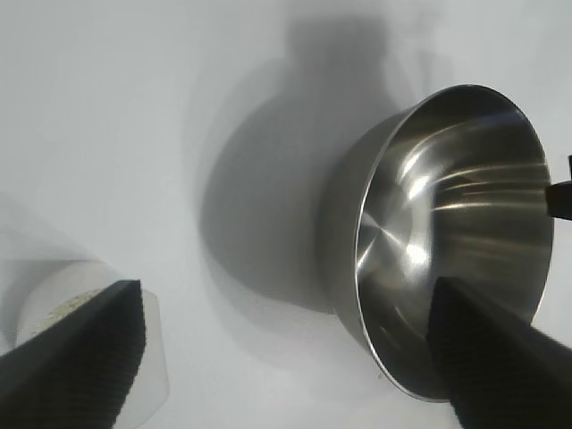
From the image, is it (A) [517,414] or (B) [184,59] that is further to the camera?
(B) [184,59]

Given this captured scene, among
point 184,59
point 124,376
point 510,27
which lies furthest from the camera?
point 510,27

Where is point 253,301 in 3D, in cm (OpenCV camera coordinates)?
(-2.8, 7.4, 34.6)

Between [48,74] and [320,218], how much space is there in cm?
20.7

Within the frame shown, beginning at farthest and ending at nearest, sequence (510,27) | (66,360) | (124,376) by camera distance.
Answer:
(510,27) → (124,376) → (66,360)

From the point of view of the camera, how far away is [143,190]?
0.298m

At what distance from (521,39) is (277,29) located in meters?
0.301

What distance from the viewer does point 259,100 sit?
339 mm

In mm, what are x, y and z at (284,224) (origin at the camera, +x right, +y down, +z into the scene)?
(-5, 17, 355)

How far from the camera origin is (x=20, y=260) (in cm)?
26.2

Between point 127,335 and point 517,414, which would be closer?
point 517,414

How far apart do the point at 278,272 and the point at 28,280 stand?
16.7 centimetres

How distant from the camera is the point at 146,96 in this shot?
0.294 metres

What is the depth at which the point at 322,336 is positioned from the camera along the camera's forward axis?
380mm

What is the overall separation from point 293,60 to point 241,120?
0.213 feet

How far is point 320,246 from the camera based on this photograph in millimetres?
358

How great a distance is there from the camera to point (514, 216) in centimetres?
37.1

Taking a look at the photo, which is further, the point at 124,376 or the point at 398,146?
the point at 398,146

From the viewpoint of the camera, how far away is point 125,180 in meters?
0.291

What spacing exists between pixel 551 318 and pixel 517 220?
237 mm

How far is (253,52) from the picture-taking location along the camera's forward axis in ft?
1.096

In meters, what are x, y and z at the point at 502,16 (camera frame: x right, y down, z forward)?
(0.217, -0.191, 0.478)

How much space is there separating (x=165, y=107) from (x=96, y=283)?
0.118 metres
